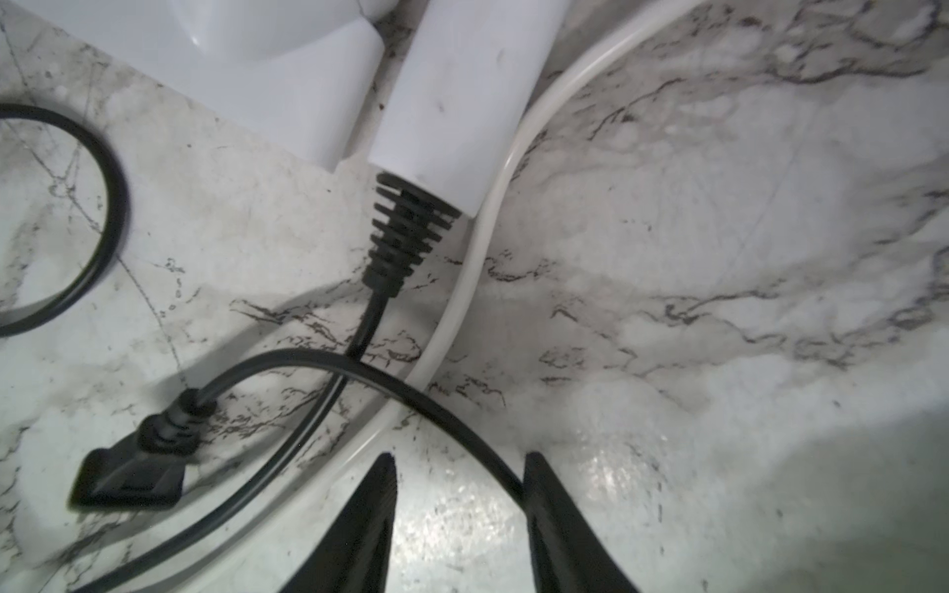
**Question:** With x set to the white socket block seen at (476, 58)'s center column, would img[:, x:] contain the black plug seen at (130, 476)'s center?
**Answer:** no

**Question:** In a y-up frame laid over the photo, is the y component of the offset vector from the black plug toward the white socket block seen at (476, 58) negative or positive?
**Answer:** positive

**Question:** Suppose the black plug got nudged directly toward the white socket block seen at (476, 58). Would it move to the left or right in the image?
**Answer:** right

